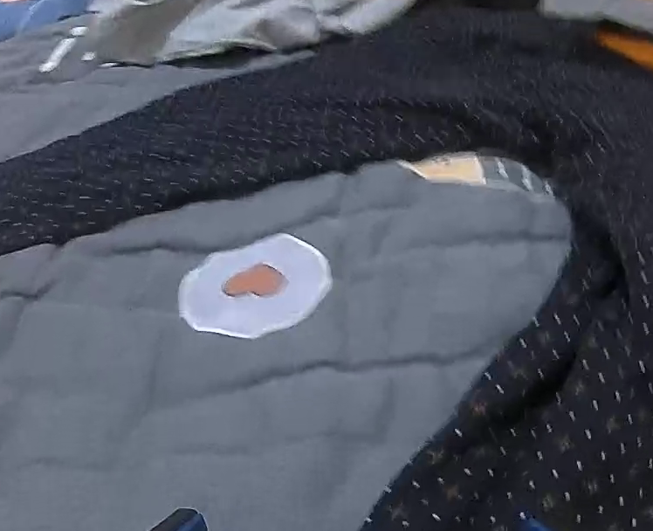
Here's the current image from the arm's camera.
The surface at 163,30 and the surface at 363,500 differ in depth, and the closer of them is the surface at 363,500.
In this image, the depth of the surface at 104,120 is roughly 45 centimeters.
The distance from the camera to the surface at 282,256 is 30 centimeters.
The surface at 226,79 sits 46 centimeters from the camera.
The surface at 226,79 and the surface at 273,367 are 28 centimeters apart.
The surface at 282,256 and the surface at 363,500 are 13 centimeters apart.
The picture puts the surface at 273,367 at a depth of 25 centimeters.
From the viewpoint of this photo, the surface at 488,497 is 18 centimeters away.
